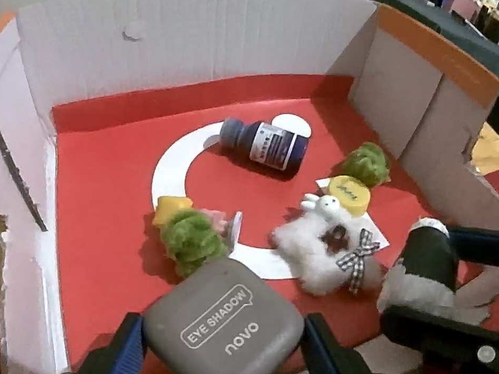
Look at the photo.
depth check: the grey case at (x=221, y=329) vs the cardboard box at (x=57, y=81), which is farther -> the cardboard box
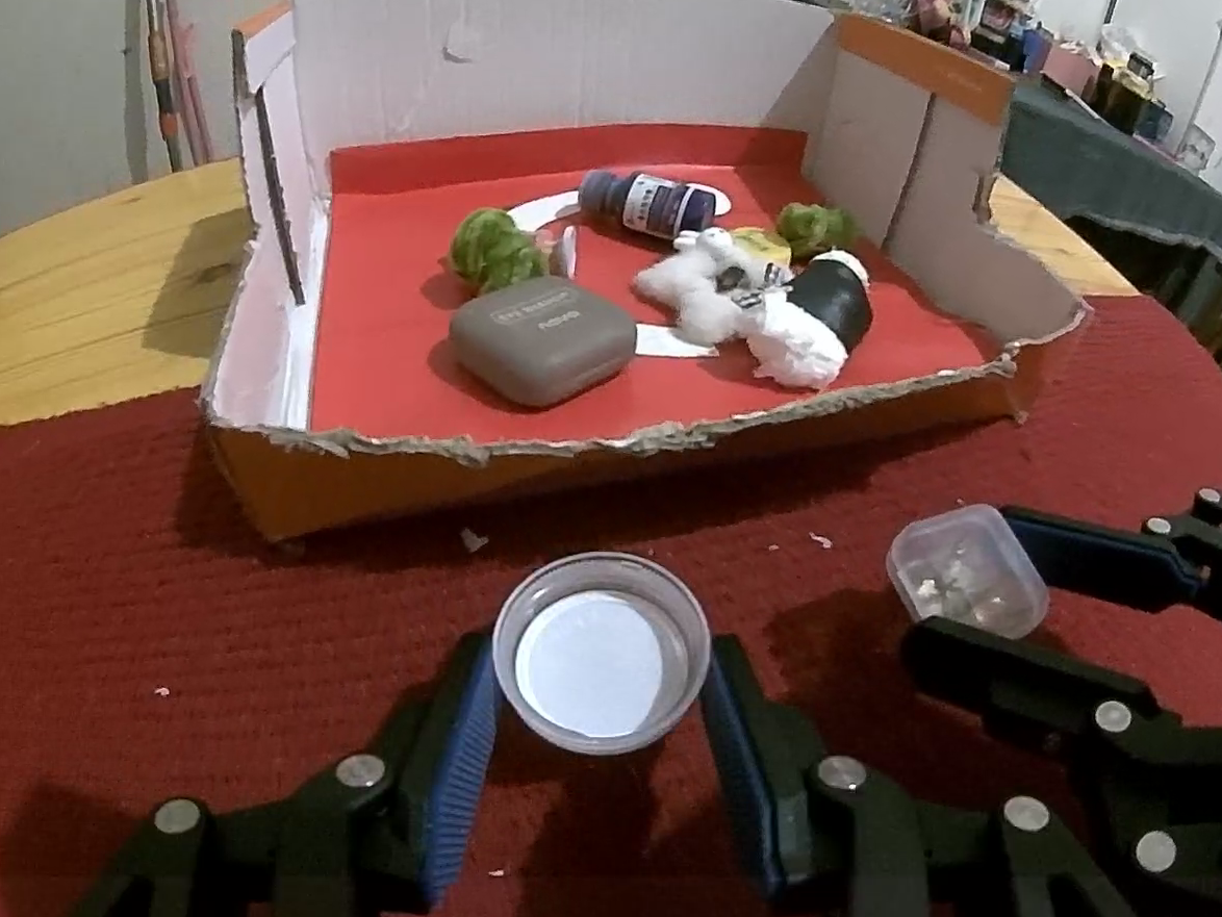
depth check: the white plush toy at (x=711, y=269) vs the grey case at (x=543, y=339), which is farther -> the white plush toy
